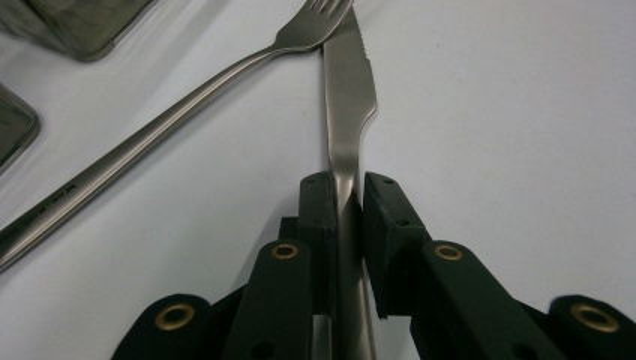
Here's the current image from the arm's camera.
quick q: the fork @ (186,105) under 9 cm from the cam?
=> no
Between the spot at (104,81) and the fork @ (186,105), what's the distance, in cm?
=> 3.9
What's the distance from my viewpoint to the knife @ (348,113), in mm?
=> 115
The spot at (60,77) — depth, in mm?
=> 135
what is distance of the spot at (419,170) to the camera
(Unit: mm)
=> 119
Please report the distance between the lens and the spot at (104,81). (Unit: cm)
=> 13.4
